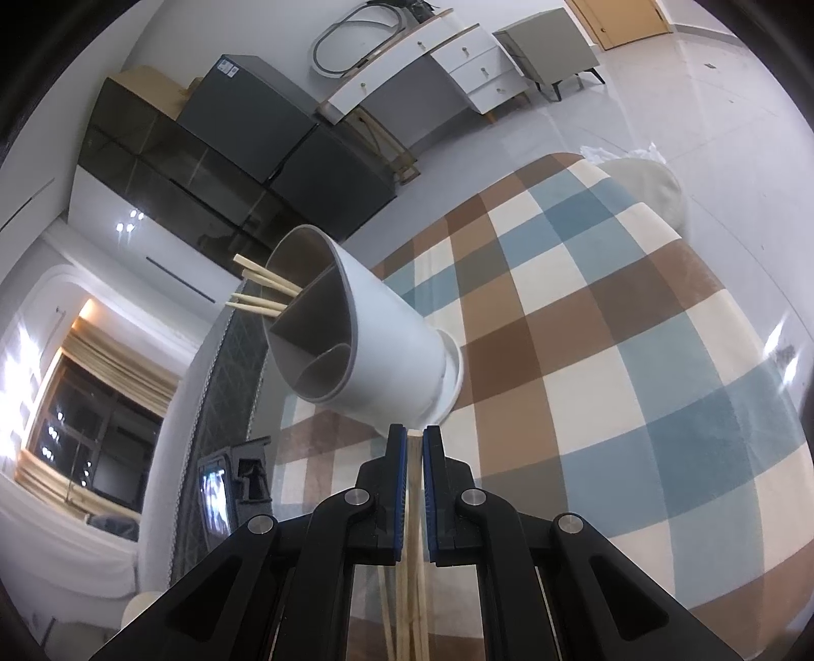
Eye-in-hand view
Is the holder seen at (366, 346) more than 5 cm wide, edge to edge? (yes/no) yes
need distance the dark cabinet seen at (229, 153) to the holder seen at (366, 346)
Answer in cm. 184.2 cm
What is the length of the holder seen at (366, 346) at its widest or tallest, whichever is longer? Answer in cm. 15.8 cm
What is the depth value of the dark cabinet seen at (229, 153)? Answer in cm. 125.9 cm
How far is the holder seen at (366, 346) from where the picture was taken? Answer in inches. 7.9 in
